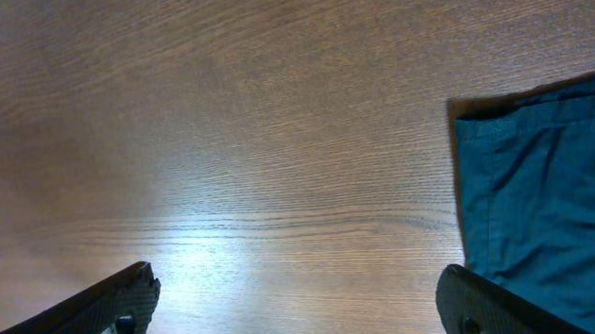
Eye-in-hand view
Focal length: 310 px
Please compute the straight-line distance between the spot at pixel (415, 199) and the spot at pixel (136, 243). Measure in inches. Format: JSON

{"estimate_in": 12.2}

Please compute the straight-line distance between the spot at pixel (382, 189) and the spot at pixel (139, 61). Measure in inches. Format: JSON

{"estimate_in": 8.9}

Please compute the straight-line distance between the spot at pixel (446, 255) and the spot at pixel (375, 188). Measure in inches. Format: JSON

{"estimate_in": 3.1}

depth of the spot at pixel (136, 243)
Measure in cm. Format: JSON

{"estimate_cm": 35.5}

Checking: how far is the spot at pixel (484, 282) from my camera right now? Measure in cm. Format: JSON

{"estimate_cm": 7.8}

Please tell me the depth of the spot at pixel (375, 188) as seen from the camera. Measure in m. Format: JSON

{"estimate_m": 0.238}

